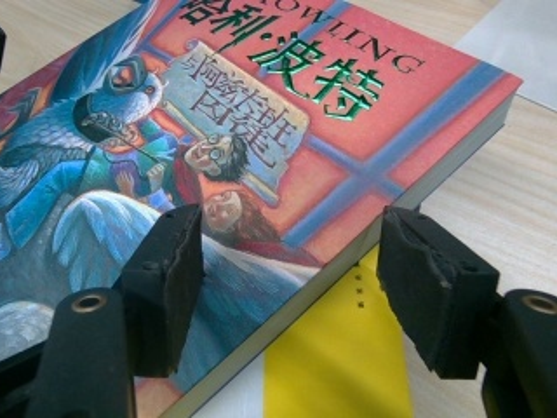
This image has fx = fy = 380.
From the viewpoint, point column 502, row 138 is farther than point column 300, row 152 by approximately 7.2cm.
Comparing how far point column 523, row 164 and point column 479, row 54 are from the camera, the farther is point column 479, row 54.
Between point column 248, row 364 and point column 21, row 384, the greater distance from the camera belongs to point column 248, row 364.
A straight line from point column 479, row 54 to point column 248, row 364 would be 21.6cm long.
